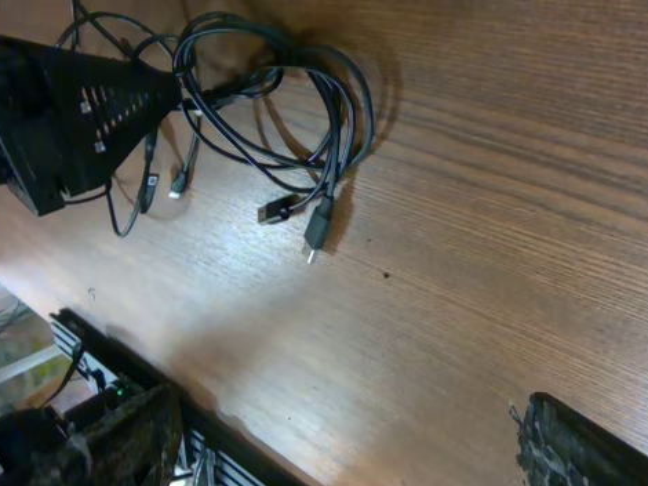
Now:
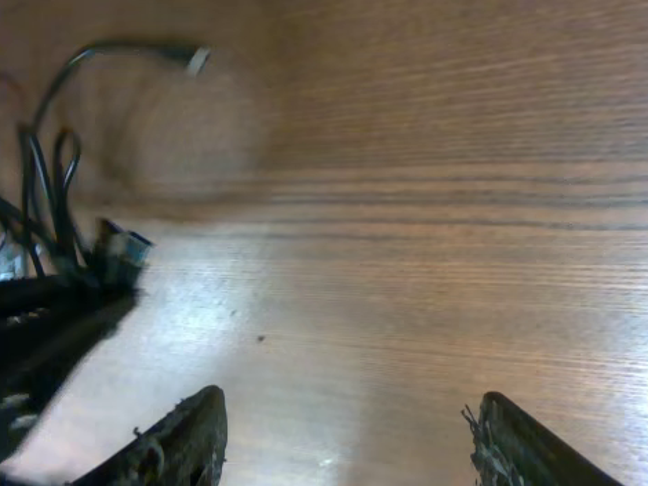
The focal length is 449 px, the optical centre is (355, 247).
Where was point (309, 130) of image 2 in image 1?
[554, 78]
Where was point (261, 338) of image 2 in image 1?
[385, 276]
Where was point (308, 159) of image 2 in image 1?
[535, 109]
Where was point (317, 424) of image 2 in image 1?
[403, 378]
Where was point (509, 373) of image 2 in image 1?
out of view
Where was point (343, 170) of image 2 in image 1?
[572, 133]
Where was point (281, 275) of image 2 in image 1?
[441, 220]
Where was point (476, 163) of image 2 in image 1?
out of view
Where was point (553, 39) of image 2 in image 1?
out of view
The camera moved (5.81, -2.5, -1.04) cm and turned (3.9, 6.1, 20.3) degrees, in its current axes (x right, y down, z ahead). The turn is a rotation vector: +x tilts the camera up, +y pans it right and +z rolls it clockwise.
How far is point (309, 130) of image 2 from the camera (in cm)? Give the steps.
In image 1: (554, 78)
Lens distortion: small
Without the rotation = (554, 78) rotated by (-3.9, -6.1, -20.3) degrees = (435, 70)
Disparity in x = 435 - 309 = 126 px
Pixels from centre = 435 - 355 = 80 px
Depth = (focal length * move right - pixels from centre * move ahead) / disparity = (449 * 5.81 - 80 * (-1.04)) / 126 = (2608.69 - (-83.2)) / 126 = 2691.89 / 126 = 21.4 cm
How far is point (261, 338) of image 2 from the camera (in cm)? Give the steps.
In image 1: (385, 276)
Lens distortion: small
Without the rotation = (385, 276) rotated by (-3.9, -6.1, -20.3) degrees = (352, 302)
Disparity in x = 352 - 261 = 91 px
Pixels from centre = 352 - 355 = -3 px
Depth = (focal length * move right - pixels from centre * move ahead) / disparity = (449 * 5.81 - (-3) * (-1.04)) / 91 = (2608.69 - 3.12) / 91 = 2605.57 / 91 = 28.6 cm
